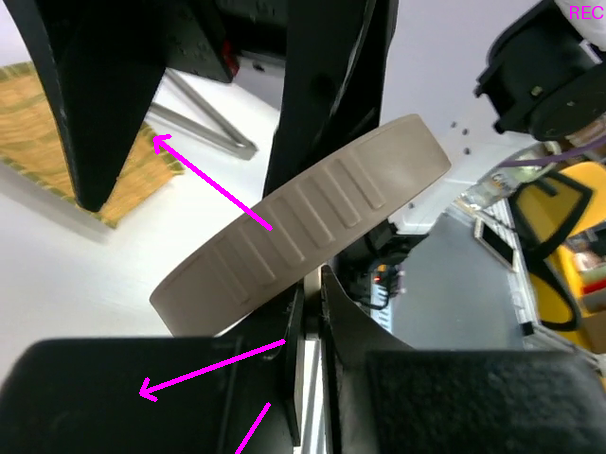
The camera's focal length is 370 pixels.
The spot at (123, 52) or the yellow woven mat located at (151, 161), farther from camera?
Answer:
yellow woven mat located at (151, 161)
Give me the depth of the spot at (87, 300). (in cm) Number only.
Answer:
37.1
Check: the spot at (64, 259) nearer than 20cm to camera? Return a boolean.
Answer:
false
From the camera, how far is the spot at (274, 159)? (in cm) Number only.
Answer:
11.8
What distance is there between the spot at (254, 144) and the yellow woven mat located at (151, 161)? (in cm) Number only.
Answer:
18.7
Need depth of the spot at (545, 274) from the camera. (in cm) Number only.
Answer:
151.3
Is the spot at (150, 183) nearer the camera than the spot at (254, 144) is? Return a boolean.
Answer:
true
